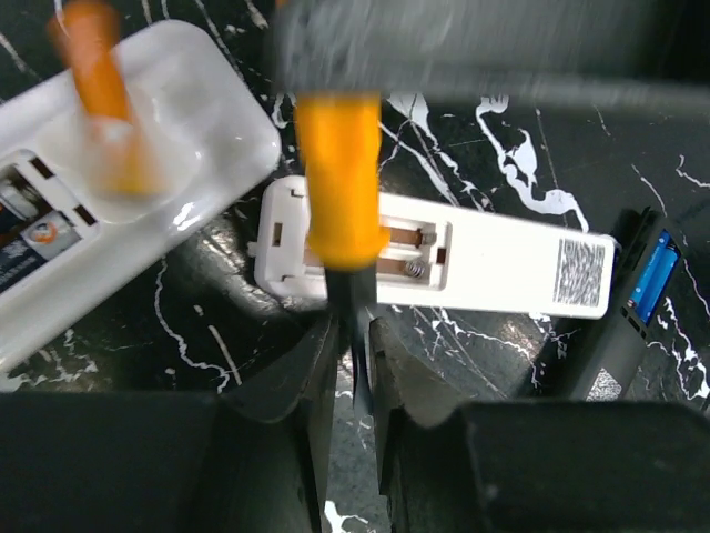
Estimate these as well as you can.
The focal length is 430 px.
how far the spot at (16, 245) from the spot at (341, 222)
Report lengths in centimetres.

7.6 cm.

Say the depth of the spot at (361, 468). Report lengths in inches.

6.3 in.

